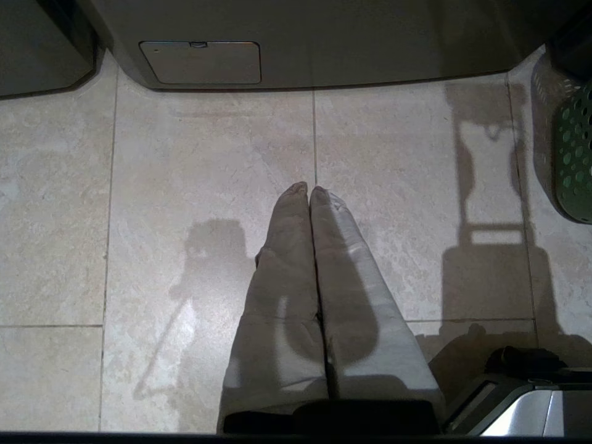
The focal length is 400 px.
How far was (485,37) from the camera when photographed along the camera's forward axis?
57.7 cm

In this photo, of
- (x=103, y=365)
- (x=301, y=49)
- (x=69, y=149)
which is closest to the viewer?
(x=301, y=49)

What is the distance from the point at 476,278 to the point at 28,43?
73.2 centimetres

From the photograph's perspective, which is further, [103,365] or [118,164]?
[118,164]

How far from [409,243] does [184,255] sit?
352mm

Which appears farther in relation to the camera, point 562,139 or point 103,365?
point 562,139

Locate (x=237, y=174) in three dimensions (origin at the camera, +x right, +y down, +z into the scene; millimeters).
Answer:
(-95, -77, 652)

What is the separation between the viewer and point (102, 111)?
65.6 centimetres

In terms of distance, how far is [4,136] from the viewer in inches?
25.15

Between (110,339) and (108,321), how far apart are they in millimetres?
27

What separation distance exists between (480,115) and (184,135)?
1.612ft

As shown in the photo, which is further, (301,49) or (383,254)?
(383,254)

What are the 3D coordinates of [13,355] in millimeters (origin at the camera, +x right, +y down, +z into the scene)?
(-436, 206, 595)

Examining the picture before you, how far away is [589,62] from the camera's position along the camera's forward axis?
65.7 centimetres

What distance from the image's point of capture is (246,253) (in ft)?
2.072

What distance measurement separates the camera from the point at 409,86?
691 mm

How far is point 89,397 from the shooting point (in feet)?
1.936

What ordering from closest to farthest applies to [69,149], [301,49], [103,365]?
1. [301,49]
2. [103,365]
3. [69,149]

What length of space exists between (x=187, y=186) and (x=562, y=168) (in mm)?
584

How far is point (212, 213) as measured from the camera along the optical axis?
0.639 m

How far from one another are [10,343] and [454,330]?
0.683m

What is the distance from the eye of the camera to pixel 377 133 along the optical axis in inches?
26.61

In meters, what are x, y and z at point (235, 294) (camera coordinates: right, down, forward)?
(-0.094, 0.111, 0.620)
